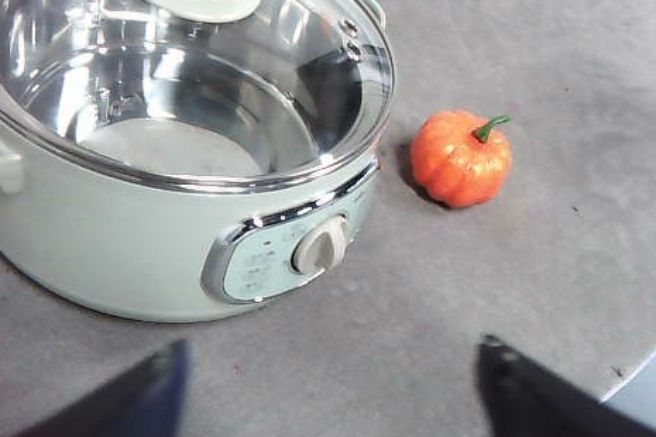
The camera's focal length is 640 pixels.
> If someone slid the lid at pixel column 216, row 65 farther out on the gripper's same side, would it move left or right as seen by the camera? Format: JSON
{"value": "left"}
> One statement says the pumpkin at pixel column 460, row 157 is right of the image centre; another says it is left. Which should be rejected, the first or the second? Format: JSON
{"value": "the second"}
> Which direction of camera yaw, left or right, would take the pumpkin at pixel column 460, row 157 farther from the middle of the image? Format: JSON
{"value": "left"}
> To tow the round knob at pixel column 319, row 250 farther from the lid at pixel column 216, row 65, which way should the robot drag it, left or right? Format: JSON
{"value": "right"}
